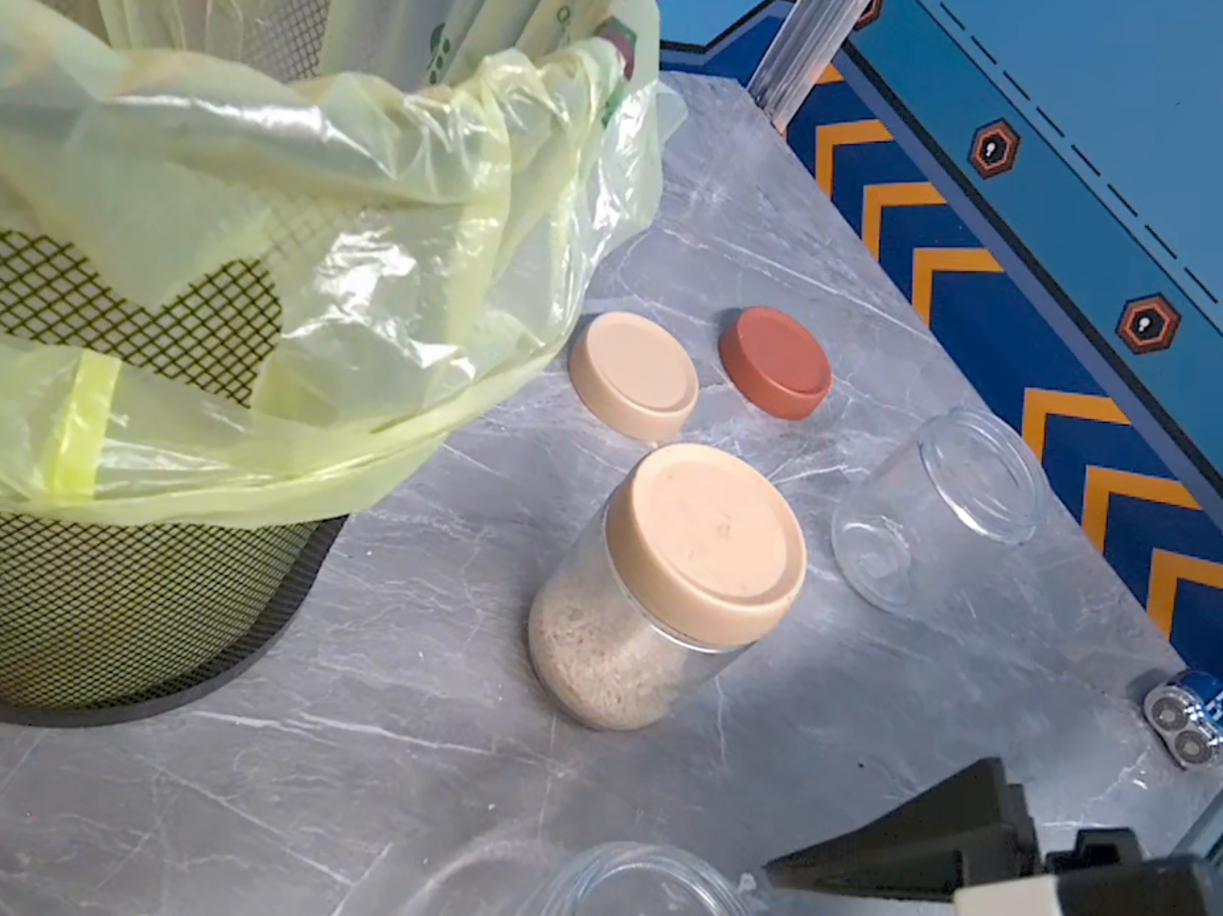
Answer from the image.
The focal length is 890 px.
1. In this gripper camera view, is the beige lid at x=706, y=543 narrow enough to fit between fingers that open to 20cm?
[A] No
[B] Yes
B
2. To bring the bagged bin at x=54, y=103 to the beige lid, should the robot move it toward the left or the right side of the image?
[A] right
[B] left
A
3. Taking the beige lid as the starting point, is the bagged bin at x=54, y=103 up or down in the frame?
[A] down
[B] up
B
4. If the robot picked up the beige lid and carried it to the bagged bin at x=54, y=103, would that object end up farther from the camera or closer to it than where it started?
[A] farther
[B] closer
B
